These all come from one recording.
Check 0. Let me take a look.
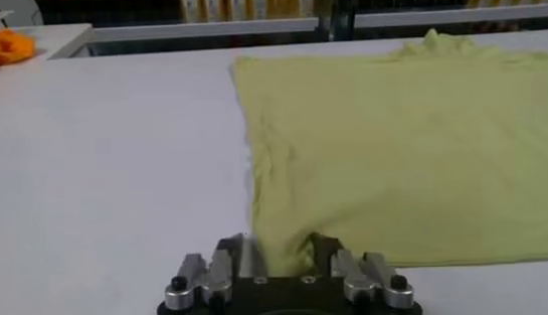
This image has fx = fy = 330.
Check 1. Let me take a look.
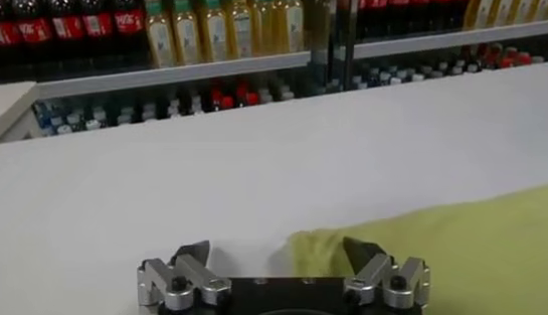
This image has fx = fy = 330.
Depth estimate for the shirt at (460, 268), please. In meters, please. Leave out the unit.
0.210

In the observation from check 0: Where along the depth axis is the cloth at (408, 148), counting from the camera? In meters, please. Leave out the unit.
0.331

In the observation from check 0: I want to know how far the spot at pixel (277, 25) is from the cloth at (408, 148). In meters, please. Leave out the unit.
0.842

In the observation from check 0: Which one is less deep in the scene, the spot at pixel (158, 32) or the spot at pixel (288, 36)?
spot at pixel (158, 32)

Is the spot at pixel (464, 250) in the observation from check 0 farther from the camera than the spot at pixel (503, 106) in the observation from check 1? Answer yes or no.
No

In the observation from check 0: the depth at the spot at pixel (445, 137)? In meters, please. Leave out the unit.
0.349

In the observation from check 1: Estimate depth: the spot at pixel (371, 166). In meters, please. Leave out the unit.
0.314

